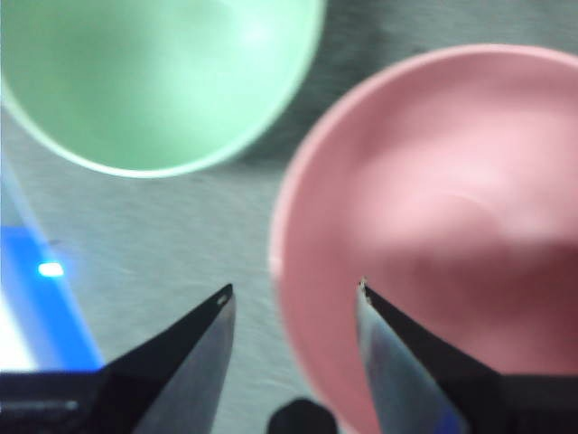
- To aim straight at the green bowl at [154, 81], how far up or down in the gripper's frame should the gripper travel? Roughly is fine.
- Up by 6 centimetres
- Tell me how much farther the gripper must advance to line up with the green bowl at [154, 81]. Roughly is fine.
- 15 centimetres
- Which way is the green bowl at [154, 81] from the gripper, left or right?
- Left
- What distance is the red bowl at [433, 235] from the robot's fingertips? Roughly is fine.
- 12 centimetres
